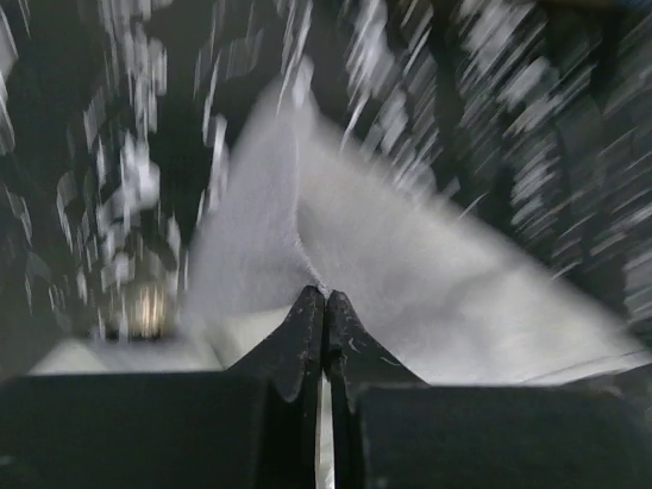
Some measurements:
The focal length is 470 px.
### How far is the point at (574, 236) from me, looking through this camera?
39.1 centimetres.

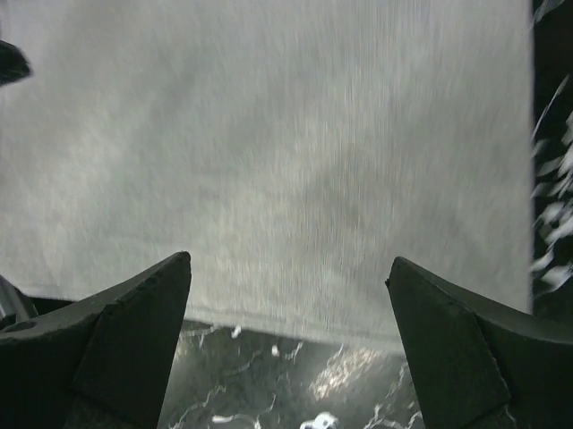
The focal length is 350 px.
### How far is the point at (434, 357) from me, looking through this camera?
10.2 centimetres.

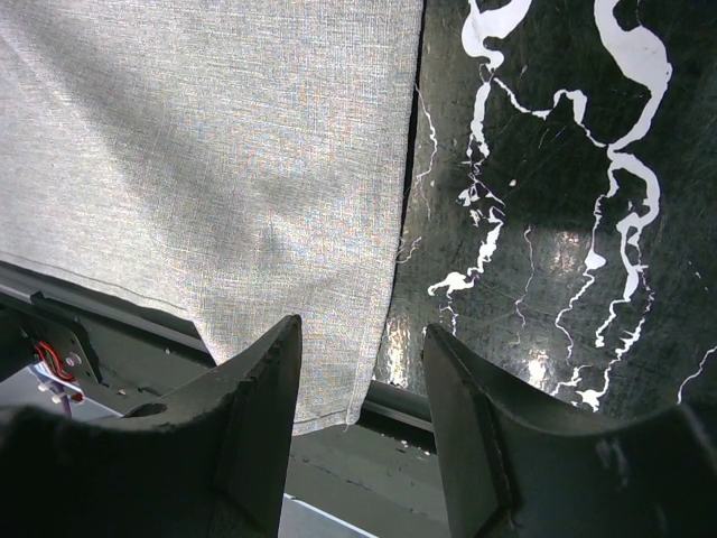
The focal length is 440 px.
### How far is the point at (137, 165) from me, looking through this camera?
22.6 centimetres.

